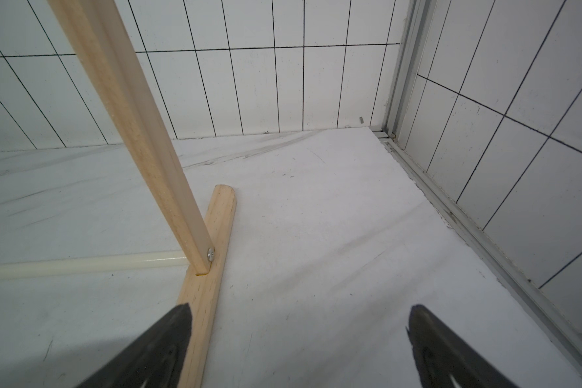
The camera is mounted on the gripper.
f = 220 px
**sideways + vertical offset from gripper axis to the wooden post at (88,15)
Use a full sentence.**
In the end effector's frame, pointing the fingers straight at the wooden post at (88,15) calls for a shift of 8.7 centimeters to the left and 10.8 centimeters up.

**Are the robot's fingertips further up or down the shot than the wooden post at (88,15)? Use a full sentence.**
The robot's fingertips are further down in the shot.

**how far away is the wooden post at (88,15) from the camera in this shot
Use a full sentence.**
In this image, the depth of the wooden post at (88,15) is roughly 9.0 centimeters.

